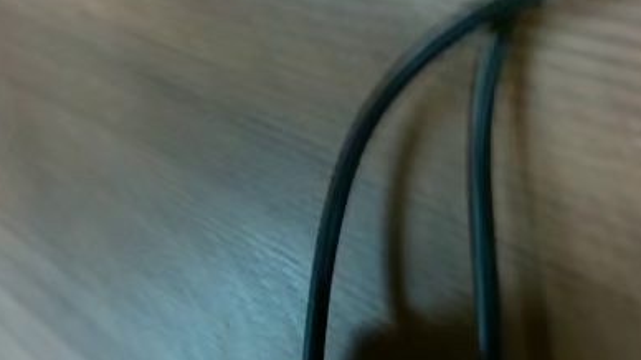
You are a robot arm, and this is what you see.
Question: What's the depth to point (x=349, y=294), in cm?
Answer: 9.7

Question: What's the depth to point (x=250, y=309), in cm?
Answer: 11.1

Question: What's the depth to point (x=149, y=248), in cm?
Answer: 12.7

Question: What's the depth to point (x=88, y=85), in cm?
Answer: 13.5

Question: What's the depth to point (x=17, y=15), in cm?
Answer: 15.0

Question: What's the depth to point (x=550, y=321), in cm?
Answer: 7.8

